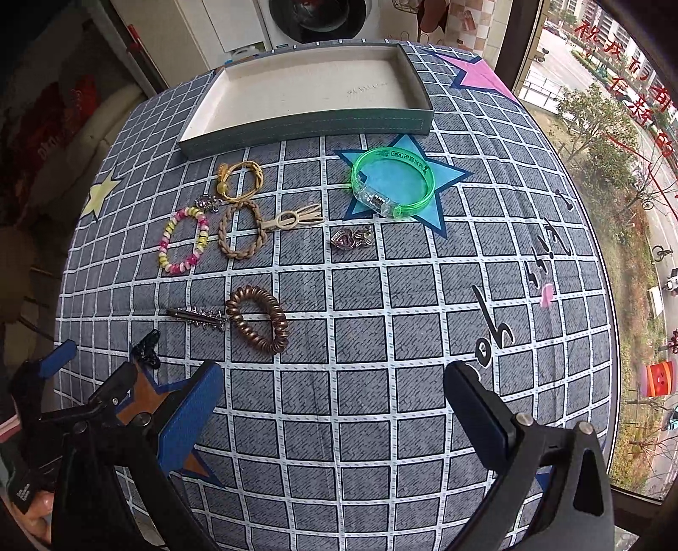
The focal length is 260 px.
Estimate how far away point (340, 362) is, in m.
0.19
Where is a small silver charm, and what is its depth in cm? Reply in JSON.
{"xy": [349, 239], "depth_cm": 20.8}
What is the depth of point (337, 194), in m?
0.23
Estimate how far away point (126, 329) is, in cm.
21.5
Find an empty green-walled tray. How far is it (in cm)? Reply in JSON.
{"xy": [305, 129], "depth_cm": 23.6}
